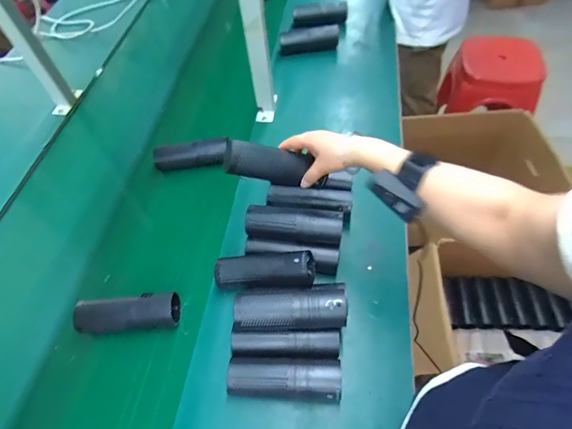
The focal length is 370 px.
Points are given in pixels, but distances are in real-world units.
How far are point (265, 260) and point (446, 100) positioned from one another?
1478 millimetres

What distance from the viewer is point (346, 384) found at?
1.803 feet

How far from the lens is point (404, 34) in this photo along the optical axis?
115.2cm

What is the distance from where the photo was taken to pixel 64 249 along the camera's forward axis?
92.1cm

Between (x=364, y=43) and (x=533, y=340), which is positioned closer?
(x=364, y=43)

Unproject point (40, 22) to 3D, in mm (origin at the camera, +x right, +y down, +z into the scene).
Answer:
(-826, -645, 1232)

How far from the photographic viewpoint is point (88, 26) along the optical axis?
121.1 cm

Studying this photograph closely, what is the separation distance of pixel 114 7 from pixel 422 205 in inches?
53.27

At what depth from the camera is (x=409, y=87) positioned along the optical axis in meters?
1.30

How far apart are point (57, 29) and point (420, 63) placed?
4.056 ft

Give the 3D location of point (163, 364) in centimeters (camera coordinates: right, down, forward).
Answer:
(-21.6, 26.3, 64.4)

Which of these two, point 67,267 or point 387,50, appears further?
point 387,50

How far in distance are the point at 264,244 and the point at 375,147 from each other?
0.833 ft

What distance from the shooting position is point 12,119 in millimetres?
959

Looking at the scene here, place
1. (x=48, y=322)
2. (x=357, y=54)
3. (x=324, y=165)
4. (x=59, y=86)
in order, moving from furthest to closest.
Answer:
(x=357, y=54), (x=59, y=86), (x=48, y=322), (x=324, y=165)

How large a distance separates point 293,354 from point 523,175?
1277 millimetres

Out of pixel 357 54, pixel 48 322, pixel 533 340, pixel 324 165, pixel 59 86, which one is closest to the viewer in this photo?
pixel 324 165

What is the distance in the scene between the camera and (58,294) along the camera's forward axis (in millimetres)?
885

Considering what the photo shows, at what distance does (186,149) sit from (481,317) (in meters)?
1.04

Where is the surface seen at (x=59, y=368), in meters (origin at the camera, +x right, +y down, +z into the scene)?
(-0.384, 0.261, 0.622)

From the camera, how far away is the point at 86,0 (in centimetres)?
163.6

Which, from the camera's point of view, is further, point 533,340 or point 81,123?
point 533,340

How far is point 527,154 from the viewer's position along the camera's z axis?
135.7 cm
